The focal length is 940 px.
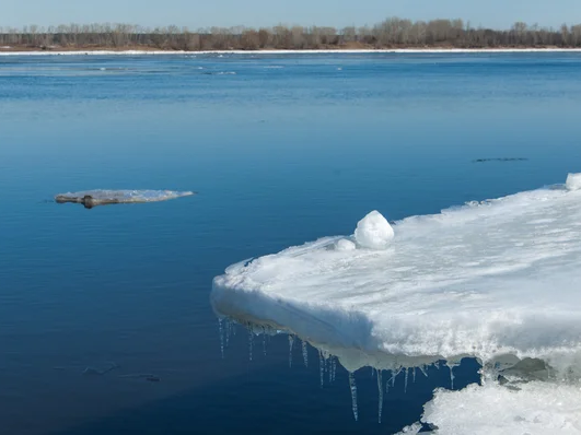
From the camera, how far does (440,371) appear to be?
6839mm

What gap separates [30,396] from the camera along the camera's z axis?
6463mm

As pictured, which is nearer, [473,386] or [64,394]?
[473,386]

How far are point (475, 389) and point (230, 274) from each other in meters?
1.62

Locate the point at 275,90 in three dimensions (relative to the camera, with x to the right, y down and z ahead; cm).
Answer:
(-59, -487, 3575)

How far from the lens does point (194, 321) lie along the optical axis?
7672 mm

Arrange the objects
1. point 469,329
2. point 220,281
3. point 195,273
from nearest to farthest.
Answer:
point 469,329
point 220,281
point 195,273

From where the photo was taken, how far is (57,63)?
242 feet

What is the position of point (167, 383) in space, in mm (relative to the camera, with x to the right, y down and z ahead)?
(-868, 1174, 6621)

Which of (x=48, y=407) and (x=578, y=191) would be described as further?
(x=578, y=191)

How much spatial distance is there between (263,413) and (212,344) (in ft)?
3.62

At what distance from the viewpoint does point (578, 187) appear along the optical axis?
929 centimetres

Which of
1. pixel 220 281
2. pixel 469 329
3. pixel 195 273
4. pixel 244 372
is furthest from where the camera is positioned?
pixel 195 273

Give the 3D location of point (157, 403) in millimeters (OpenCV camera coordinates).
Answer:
(-909, 1270, 6362)

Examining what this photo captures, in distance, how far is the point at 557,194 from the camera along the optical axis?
29.7ft

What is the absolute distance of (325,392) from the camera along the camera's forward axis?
6495 mm

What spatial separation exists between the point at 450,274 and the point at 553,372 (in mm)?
1011

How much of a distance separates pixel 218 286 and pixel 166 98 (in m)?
26.2

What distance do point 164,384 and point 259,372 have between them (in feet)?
2.28

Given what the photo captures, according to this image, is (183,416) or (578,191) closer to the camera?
(183,416)

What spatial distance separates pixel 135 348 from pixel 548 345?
11.7ft

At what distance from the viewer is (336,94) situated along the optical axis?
3261 cm

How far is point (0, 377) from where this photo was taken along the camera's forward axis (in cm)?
674
